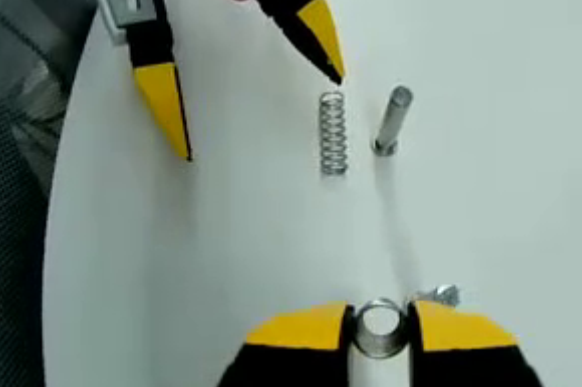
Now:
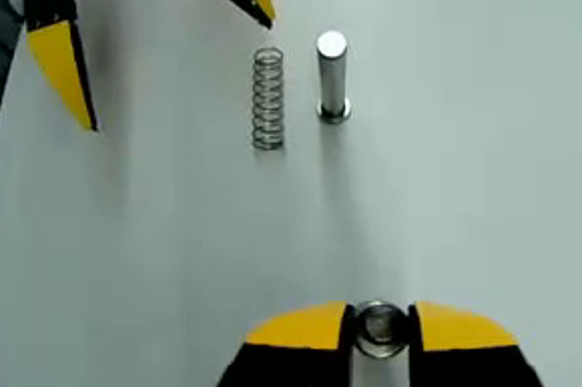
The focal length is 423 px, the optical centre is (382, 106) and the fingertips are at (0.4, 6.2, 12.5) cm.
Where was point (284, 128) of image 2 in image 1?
[346, 158]
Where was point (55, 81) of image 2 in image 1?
[157, 117]
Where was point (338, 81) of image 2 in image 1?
[396, 122]
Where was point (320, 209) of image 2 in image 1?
[375, 228]
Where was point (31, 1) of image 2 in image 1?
[135, 38]
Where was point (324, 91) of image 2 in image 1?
[382, 129]
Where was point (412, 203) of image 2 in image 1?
[446, 224]
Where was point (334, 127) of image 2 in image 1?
[384, 159]
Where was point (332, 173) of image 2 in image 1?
[384, 198]
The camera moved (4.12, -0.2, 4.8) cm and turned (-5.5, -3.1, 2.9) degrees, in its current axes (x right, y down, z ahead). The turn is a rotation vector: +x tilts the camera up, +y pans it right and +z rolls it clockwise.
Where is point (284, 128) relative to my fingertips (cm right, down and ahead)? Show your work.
Match in image 1: (346, 158)
Lens distortion: small
Corrected for the turn = (346, 158) rotated by (5.5, 3.1, -2.9) degrees = (371, 118)
Shift in x = 371 − 284 = 87 px
Pixels from centre = 371 − 382 = -11 px
Depth = (focal length × move right − pixels from centre × move ahead) / shift = (423 × 4.12 − (-11) × 4.8) / 87 = (1742.76 − (-52.8)) / 87 = 1795.56 / 87 = 20.6 cm
Right of the camera = (x − centre x) × depth / focal length = (284 − 382) × 20.6 / 423 = -4.8 cm
Down from the camera = (y − centre y) × depth / focal length = (128 − 106) × 20.6 / 423 = 1.1 cm
Offset = (right, down, depth) − fingertips = (-4.8, 1.1, 20.6) − (0.4, 6.2, 12.5) = (-5.2, -5.1, 8.1) cm
Would closing now pinch that exact spot? no
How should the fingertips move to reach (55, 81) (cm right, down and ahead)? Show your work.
Match in image 1: (157, 117)
Lens distortion: too large to triangulate
Depth by eye ≈ 14.0 cm
Right of the camera ≈ -13.9 cm
Down from the camera ≈ -1.1 cm
Offset = (right, down, depth) − fingertips = (-13.9, -1.1, 14.0) − (0.4, 6.2, 12.5) = (-14.3, -7.3, 1.5) cm
Would closing now pinch that exact spot? no
